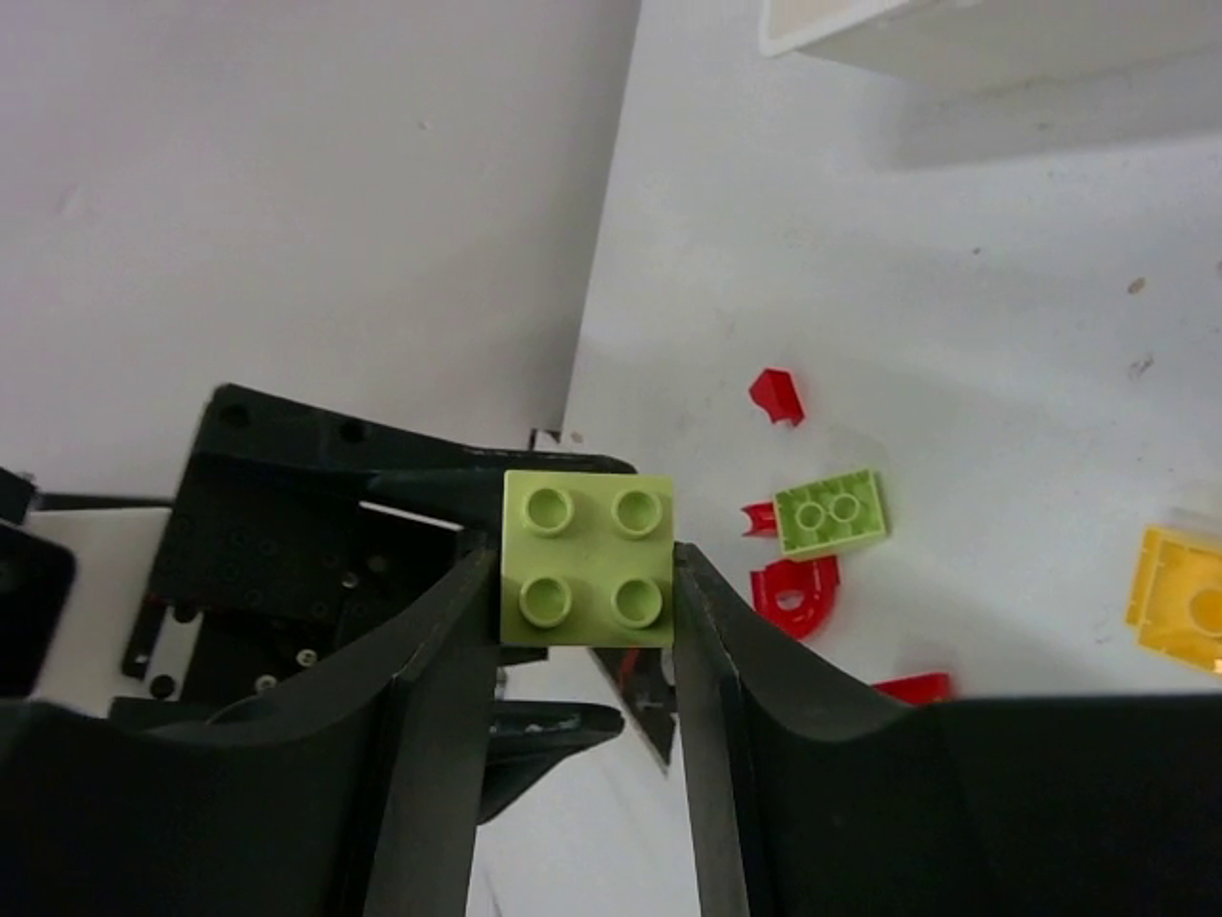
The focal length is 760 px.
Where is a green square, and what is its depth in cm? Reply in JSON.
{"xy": [587, 539], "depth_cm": 13.3}
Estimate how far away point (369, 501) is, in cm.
21.4
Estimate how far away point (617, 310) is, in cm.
64.8
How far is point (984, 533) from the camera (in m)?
0.285
